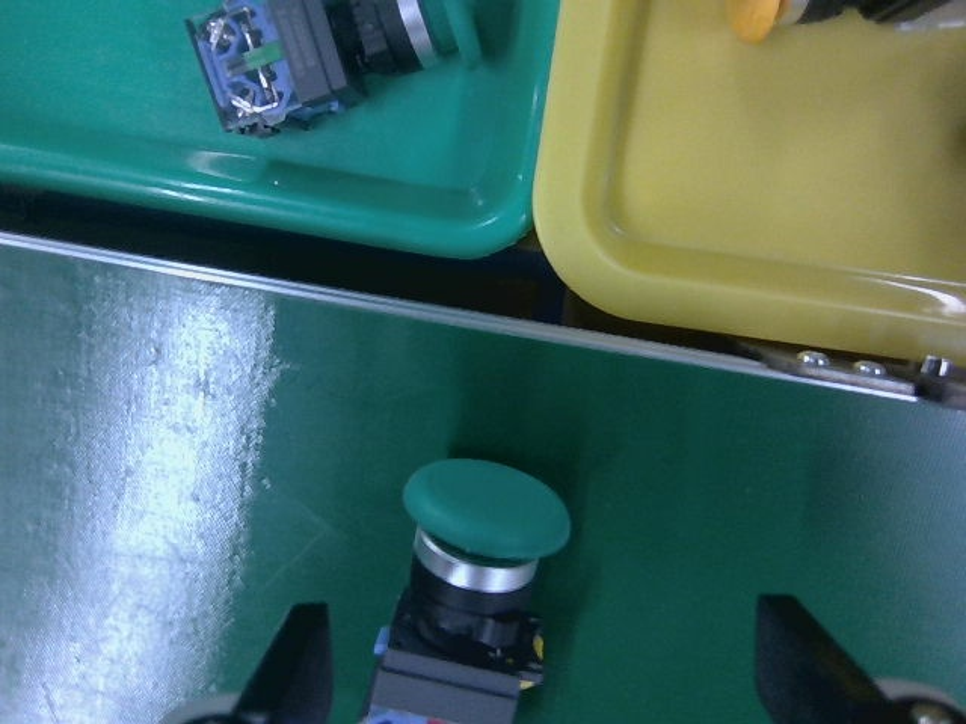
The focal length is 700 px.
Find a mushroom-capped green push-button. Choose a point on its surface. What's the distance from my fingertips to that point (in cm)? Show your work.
Where the fingertips would meet: pixel (537, 614), depth ~ 16.0 cm
Mushroom-capped green push-button: pixel (488, 509), depth ~ 16.3 cm
Forward = object depth - fingertip depth = 16.3 - 16.0 = 0.3 cm
Right of the fingertips ~ -1.1 cm
Down from the fingertips ~ -2.4 cm
Distance = sqrt(forward**2 + right**2 + down**2) = sqrt(0.3**2 + (-1.1)**2 + (-2.4)**2) = 2.7 cm
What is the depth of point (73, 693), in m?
0.193
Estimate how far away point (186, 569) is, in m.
0.185
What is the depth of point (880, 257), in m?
0.230
